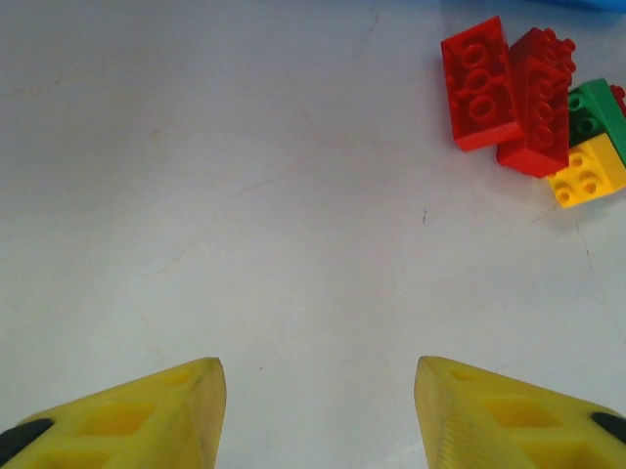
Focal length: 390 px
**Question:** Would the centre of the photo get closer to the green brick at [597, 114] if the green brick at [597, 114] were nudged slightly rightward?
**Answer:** no

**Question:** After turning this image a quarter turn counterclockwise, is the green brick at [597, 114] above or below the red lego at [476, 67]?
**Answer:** above

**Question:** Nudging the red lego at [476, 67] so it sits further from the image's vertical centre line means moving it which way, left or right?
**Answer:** right

